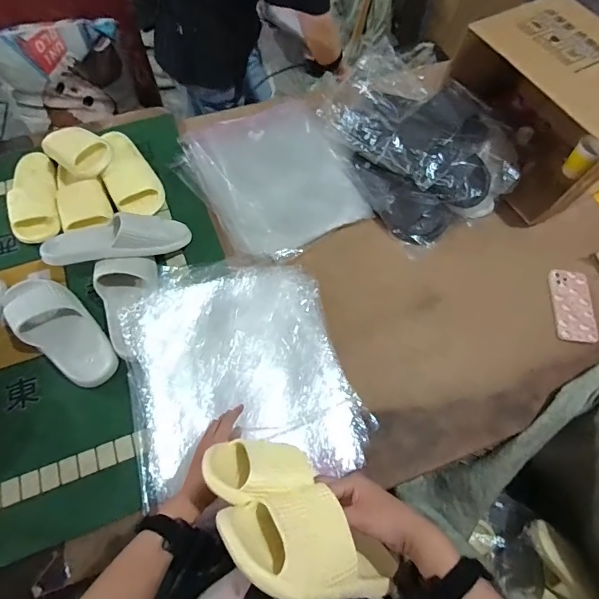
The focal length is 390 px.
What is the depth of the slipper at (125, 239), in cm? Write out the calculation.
Edges: (39, 248), (191, 232)
Physical size across the view ≈ 30.7 cm
Size in the image = √((191 − 39)² + (248 − 232)²) = 153 px
Depth = focal length × physical size / size in the image = 390 × 30.7 / 153 = 78.3 cm
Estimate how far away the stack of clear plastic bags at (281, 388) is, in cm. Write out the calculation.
Edges: (137, 462), (373, 417)
Physical size across the view ≈ 43.1 cm
Size in the image = √((373 − 137)² + (462 − 417)²) = 240 px
Depth = focal length × physical size / size in the image = 390 × 43.1 / 240 = 70.0 cm
